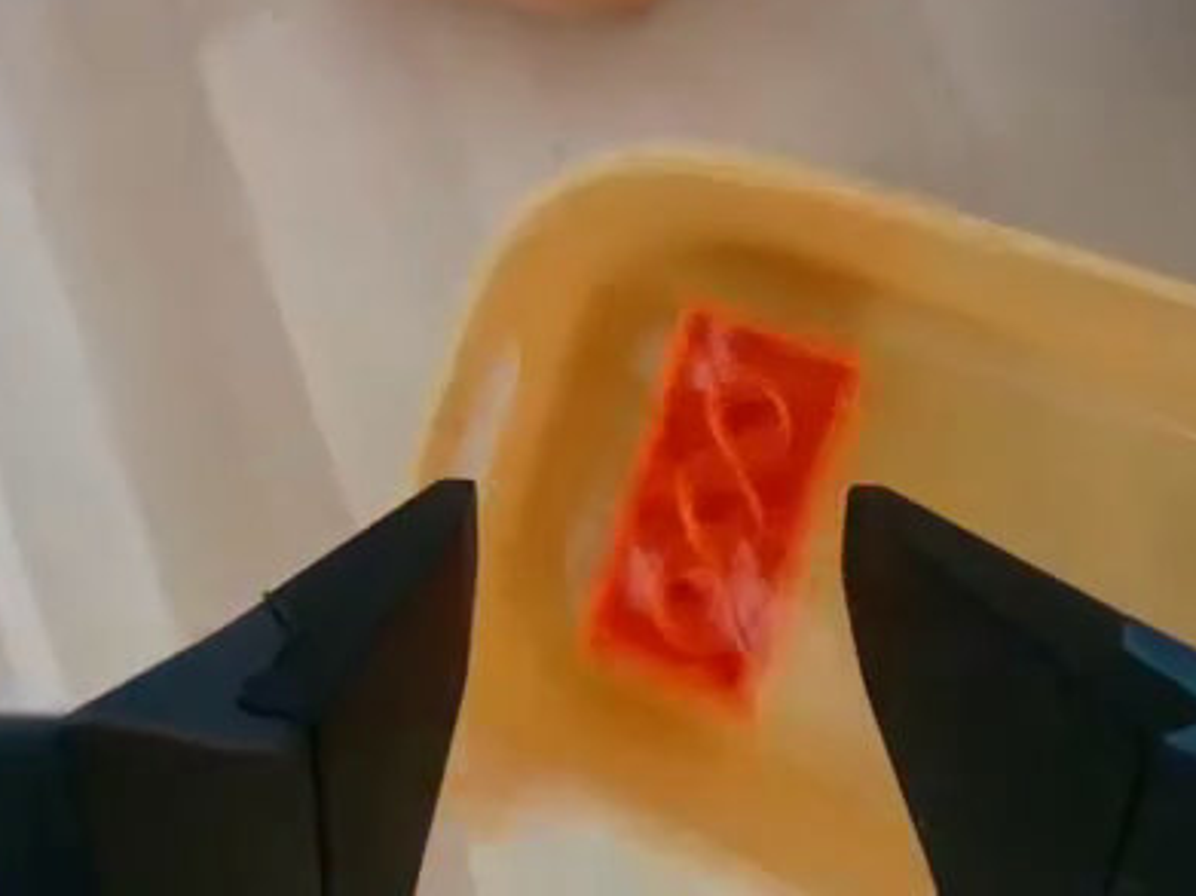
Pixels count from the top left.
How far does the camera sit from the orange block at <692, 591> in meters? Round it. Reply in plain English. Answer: About 0.19 m.
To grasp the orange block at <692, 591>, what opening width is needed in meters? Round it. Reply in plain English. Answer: That'd be about 0.03 m.
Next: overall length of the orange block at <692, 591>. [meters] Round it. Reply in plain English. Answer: It's about 0.07 m long.
